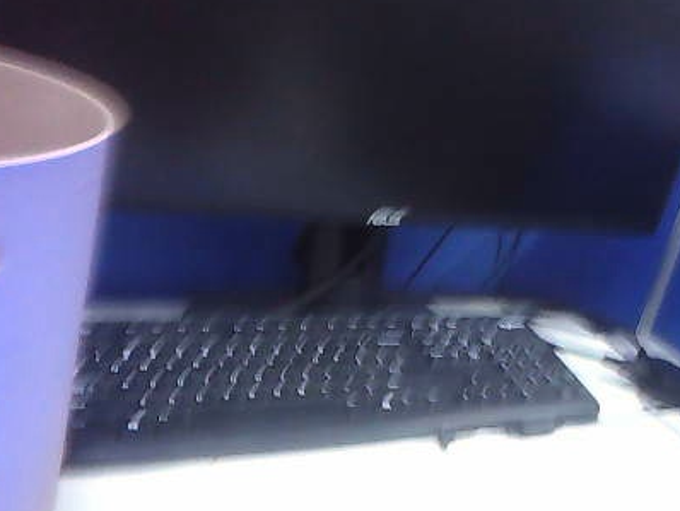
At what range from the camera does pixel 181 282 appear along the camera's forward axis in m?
0.757

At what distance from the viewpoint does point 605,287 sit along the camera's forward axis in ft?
3.263

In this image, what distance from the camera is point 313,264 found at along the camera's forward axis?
2.293 ft

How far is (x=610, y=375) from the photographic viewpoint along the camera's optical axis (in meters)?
0.752

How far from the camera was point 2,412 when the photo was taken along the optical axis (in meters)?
0.268

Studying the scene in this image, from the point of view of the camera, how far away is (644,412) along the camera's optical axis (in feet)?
2.267

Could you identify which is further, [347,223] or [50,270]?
[347,223]

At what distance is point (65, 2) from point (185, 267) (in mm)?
302

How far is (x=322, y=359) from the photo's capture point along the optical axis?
2.069 ft

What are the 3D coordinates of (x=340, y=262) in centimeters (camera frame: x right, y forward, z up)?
(0.1, 70.4, -0.6)

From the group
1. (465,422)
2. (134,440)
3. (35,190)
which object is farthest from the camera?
(465,422)

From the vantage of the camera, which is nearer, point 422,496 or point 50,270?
point 50,270

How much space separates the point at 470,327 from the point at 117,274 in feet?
1.088

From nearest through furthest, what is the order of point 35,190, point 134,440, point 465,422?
point 35,190, point 134,440, point 465,422

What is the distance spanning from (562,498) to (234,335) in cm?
28.5

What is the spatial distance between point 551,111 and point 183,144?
0.309 m

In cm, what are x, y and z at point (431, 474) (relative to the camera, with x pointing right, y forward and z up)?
(6.6, 55.5, -16.0)

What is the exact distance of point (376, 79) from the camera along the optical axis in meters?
0.593

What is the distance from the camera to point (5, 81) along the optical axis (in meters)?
0.343

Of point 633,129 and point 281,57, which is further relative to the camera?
point 633,129

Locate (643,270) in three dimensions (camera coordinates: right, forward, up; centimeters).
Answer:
(40.5, 101.0, -2.0)

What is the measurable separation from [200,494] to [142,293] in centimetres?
29.2

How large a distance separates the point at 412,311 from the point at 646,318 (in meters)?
0.465
